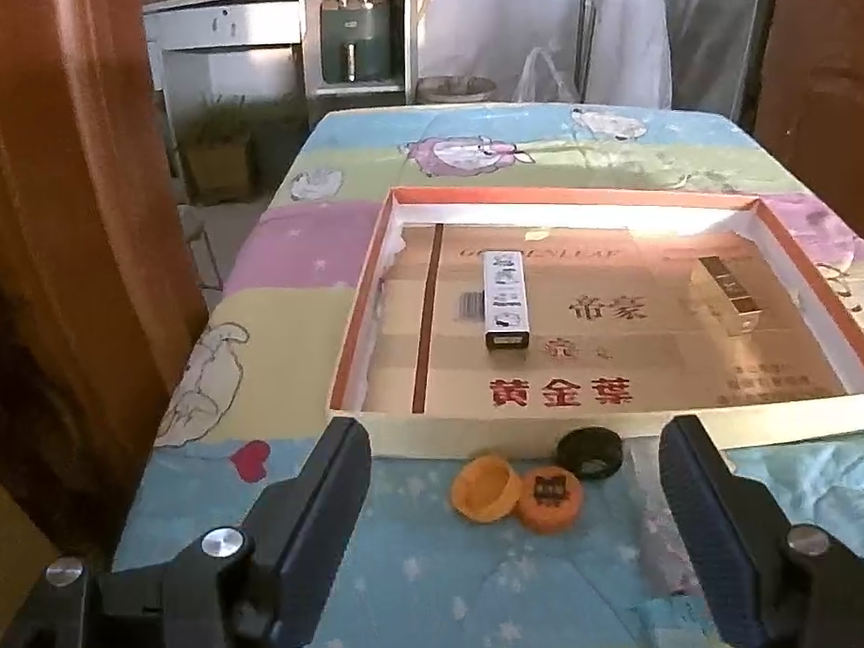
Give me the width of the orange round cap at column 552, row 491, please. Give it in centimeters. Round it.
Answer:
3 centimeters
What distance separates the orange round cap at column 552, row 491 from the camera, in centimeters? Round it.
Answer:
24 centimeters
